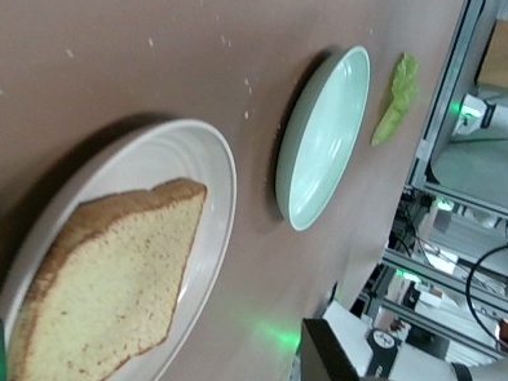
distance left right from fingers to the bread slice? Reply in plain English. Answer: Approximately 1.4 inches left.
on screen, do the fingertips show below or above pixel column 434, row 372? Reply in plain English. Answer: In the camera image, the fingertips are above pixel column 434, row 372.
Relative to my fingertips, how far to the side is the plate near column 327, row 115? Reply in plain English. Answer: 6.4 inches right, roughly.
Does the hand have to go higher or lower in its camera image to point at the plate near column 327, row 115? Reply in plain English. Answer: Shift up, then it points at the plate near column 327, row 115.
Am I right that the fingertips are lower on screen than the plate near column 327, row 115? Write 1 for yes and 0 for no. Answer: 1.
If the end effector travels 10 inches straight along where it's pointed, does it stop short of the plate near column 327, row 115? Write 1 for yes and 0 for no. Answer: 1
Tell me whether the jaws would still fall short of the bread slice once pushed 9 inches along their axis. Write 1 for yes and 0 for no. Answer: 0
